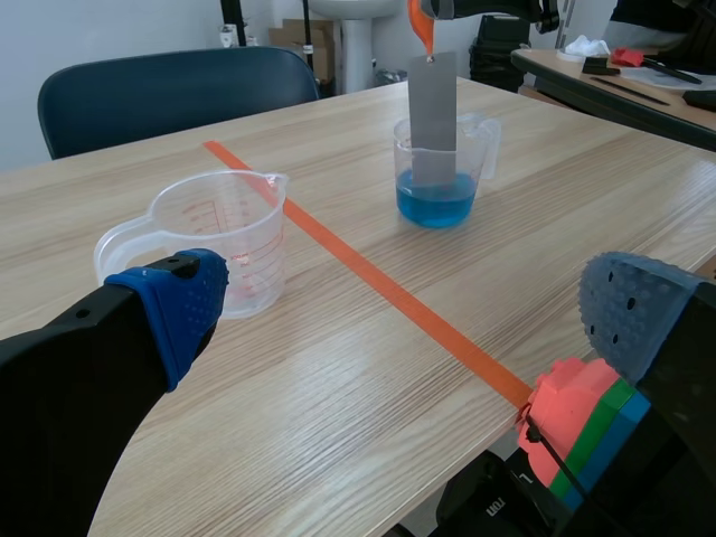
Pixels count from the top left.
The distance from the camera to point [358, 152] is 23.0 in.
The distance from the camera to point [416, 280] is 14.7 in.
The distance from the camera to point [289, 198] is 19.1 in.
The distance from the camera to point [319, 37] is 96.3 in.
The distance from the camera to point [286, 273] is 14.9 in.
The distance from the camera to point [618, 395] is 8.5 in.
